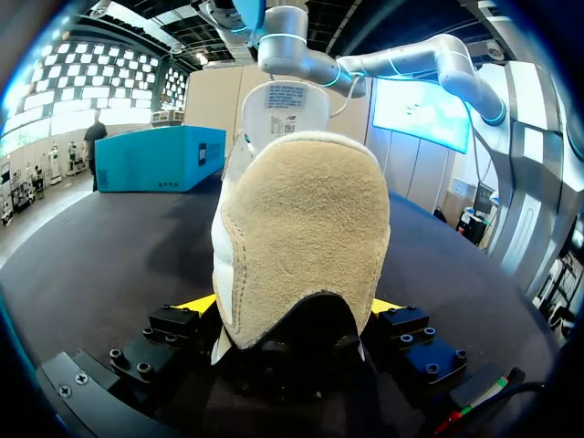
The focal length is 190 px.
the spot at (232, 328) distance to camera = 66 mm
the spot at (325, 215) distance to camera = 60 mm
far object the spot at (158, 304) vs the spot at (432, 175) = The spot at (432, 175)
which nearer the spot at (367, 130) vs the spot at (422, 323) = The spot at (422, 323)
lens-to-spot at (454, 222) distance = 2060 mm
